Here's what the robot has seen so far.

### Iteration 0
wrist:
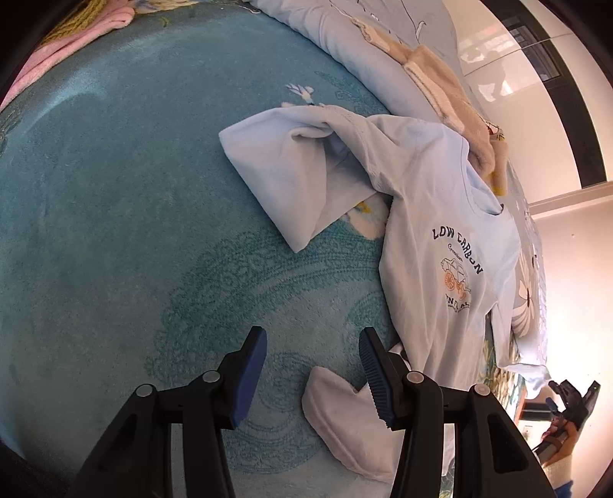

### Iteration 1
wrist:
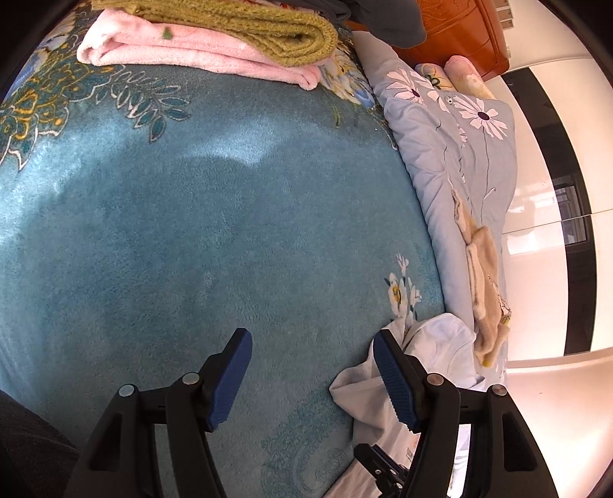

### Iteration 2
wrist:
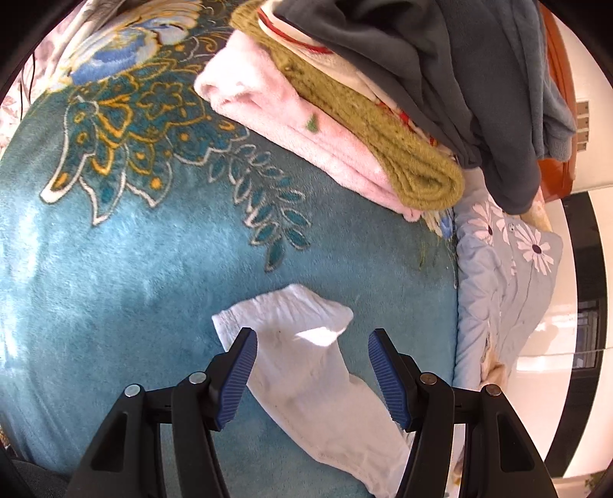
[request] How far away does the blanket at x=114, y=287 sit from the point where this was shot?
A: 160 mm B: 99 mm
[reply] B
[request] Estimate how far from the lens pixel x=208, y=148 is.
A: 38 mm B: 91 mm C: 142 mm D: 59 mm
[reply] C
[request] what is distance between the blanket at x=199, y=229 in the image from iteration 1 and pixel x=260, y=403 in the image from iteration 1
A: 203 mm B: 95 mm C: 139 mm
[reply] C
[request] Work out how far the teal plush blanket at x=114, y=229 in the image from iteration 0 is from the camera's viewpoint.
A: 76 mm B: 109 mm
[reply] B
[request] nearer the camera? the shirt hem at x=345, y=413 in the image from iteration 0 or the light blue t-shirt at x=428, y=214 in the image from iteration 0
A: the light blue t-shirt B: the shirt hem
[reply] B
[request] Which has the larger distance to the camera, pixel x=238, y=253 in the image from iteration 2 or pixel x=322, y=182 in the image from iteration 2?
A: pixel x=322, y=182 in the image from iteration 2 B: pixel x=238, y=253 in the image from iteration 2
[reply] A
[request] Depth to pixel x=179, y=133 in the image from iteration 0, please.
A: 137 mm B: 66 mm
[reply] A
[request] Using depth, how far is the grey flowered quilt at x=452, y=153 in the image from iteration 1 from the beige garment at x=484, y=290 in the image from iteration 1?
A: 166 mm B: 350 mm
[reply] B
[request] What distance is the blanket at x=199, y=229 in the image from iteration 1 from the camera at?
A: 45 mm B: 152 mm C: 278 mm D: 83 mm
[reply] B
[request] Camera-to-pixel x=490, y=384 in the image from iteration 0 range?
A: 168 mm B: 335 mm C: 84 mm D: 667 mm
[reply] B
